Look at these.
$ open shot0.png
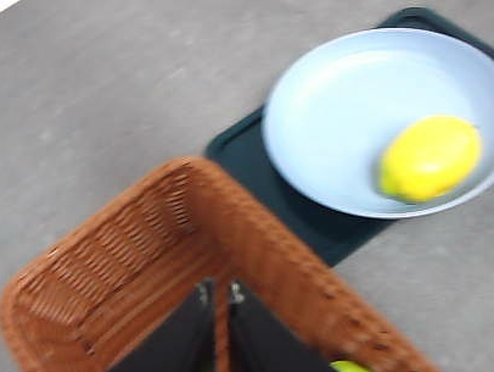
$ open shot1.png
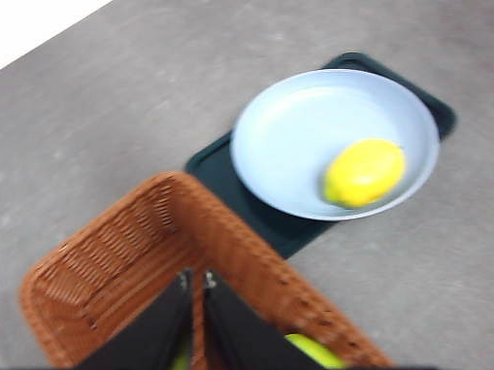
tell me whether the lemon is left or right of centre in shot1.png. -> right
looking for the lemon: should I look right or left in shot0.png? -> right
